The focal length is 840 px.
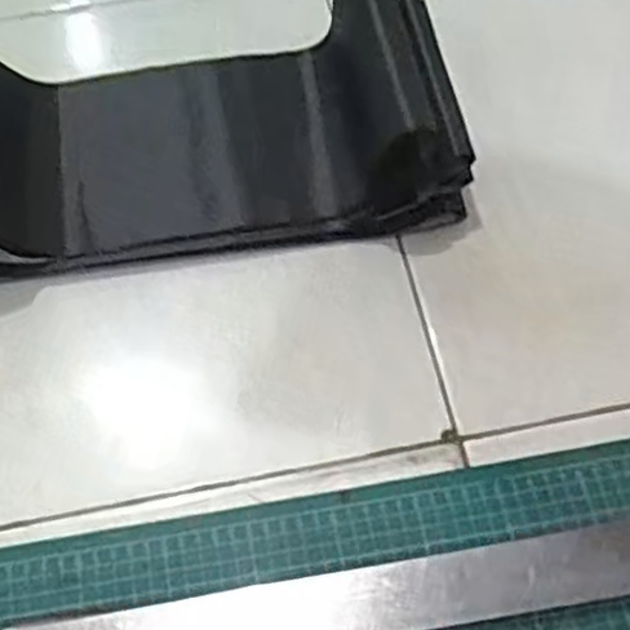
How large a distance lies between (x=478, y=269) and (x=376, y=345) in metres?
0.086

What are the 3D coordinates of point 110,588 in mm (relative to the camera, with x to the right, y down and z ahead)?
(-117, 157, 472)

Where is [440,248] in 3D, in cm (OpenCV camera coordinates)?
(8.5, -4.5, 57.6)

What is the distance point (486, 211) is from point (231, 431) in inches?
8.93

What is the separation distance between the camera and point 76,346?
0.529 m

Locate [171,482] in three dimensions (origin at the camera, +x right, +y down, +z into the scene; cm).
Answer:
(-8.7, 10.1, 50.2)

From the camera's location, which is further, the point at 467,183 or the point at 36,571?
the point at 467,183

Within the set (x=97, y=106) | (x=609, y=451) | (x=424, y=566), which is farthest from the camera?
(x=97, y=106)

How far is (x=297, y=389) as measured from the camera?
0.532 m

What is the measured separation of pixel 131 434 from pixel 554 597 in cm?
26.3

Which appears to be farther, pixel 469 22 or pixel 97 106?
pixel 469 22

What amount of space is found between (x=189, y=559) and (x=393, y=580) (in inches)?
4.61

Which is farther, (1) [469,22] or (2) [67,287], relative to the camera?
(1) [469,22]

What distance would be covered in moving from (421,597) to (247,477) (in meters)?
0.124

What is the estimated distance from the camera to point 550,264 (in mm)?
571

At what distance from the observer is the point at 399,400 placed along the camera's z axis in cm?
53.7

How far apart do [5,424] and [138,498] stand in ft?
0.320

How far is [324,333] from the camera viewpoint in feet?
1.803

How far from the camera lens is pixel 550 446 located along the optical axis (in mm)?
520

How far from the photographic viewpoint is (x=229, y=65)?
0.612 metres

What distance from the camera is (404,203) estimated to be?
561 millimetres

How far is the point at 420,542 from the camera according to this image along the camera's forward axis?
489 mm

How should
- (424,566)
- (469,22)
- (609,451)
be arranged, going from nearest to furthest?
(424,566), (609,451), (469,22)
